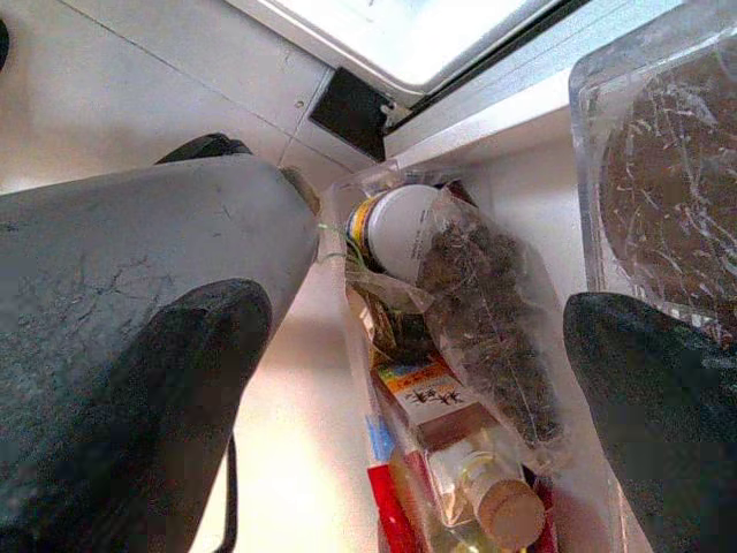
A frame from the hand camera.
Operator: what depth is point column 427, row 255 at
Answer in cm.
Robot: 30.6 centimetres
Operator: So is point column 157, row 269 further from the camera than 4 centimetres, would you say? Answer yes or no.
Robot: yes
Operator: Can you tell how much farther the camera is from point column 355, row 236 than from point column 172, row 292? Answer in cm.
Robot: 25.7 centimetres
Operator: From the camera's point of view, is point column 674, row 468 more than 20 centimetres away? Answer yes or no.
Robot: no
